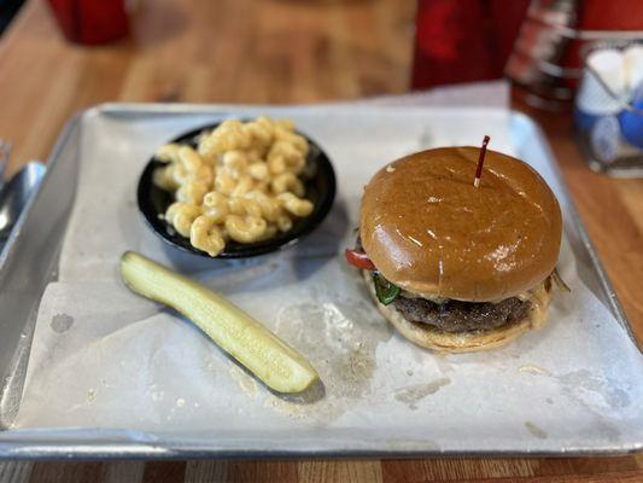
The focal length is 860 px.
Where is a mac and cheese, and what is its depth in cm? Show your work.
Location: (235, 182)
Opposite edges: (164, 215), (305, 157)
Apparent size = √((305 - 164)² + (215 - 157)²) = 152 px
Physical size ≈ 9.3 cm
Depth = focal length × physical size / apparent size = 860 × 9.3 / 152 = 52.6 cm
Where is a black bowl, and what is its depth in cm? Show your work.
Location: (233, 249)
Opposite edges: (139, 208), (334, 196)
Apparent size = √((334 - 139)² + (208 - 196)²) = 195 px
Physical size ≈ 12.1 cm
Depth = focal length × physical size / apparent size = 860 × 12.1 / 195 = 53.4 cm
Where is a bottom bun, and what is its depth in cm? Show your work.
Location: (466, 338)
Opposite edges: (393, 326), (545, 321)
Apparent size = √((545 - 393)² + (326 - 321)²) = 152 px
Physical size ≈ 8.3 cm
Depth = focal length × physical size / apparent size = 860 × 8.3 / 152 = 47.0 cm
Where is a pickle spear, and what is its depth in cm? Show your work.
Location: (222, 324)
Opposite edges: (123, 256), (309, 384)
Apparent size = √((309 - 123)² + (384 - 256)²) = 226 px
Physical size ≈ 12.3 cm
Depth = focal length × physical size / apparent size = 860 × 12.3 / 226 = 46.8 cm
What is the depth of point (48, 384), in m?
0.45
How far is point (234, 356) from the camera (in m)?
0.46
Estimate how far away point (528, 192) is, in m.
0.47
